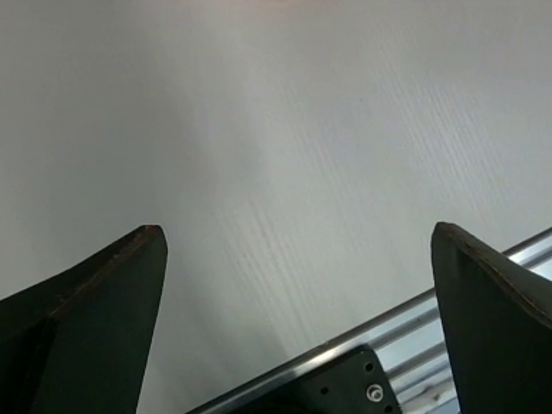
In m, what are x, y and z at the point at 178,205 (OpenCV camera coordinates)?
(-0.073, -0.002, 0.422)

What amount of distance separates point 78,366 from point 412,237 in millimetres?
384

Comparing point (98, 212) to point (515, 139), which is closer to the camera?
point (98, 212)

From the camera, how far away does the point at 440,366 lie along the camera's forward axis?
18.52 inches

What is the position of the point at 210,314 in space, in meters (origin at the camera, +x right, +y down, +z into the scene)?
(-0.050, 0.082, 0.437)

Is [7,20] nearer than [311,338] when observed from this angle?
Yes

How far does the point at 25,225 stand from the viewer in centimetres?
40.9

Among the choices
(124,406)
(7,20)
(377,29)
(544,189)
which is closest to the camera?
(124,406)

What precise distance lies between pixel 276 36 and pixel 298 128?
7.1cm

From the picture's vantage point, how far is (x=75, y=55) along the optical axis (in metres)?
0.397

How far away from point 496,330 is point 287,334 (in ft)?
1.175

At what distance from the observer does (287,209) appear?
43.4cm

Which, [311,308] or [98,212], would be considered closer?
[98,212]

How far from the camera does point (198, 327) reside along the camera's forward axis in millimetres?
437

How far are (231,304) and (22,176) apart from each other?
0.589 ft

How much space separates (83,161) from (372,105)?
0.724 feet

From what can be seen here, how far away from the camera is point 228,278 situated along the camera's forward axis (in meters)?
0.435

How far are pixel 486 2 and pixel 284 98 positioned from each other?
183mm

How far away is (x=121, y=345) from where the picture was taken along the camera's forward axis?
0.116m

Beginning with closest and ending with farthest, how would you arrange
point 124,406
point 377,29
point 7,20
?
point 124,406, point 7,20, point 377,29

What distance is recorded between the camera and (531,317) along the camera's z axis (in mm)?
84

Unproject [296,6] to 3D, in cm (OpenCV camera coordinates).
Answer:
(1.5, -15.2, 41.4)

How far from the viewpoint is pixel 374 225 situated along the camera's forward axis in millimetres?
446
